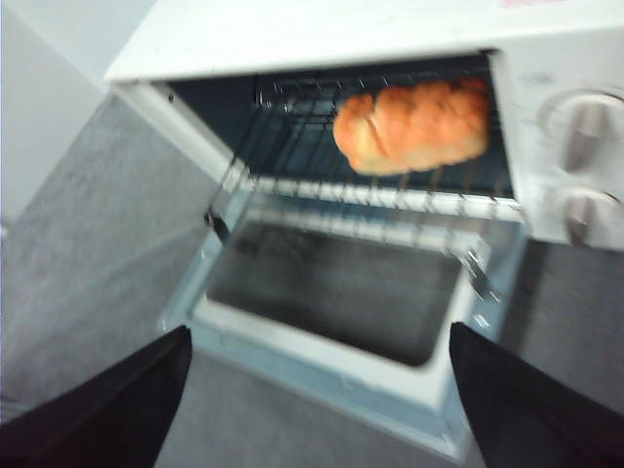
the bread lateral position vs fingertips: right by 7 cm
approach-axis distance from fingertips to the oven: 25 cm
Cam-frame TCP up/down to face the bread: up
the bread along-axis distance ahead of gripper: 18 cm
